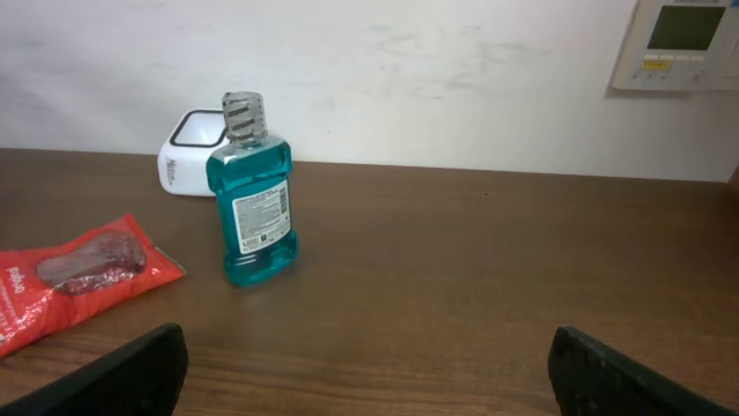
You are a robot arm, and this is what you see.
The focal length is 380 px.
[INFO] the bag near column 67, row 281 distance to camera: 30.0cm
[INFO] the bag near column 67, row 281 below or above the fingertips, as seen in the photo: above
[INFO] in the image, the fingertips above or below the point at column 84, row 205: below
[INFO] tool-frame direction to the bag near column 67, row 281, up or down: down
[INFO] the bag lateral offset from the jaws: 24.3cm left
